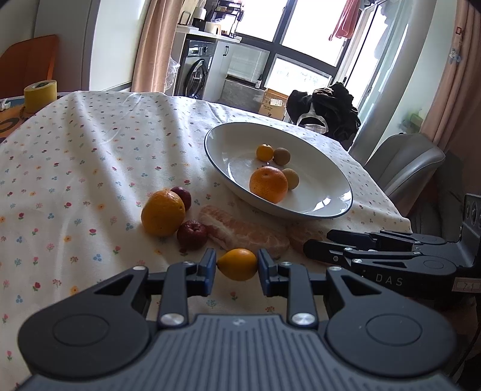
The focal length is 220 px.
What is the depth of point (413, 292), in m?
0.108
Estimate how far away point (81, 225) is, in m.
0.164
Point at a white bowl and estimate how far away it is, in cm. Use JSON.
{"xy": [327, 183], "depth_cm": 31.2}
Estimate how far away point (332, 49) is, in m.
2.025
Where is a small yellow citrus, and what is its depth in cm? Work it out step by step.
Position in the image: (237, 264)
Opposite edges: (237, 248), (237, 281)
Size in the image = 281 − 248 = 33 px
Physical size ≈ 2.0 cm
Distance from the camera = focal length × physical size ÷ size in the image = 220 × 2.0 ÷ 33 = 13.3 cm
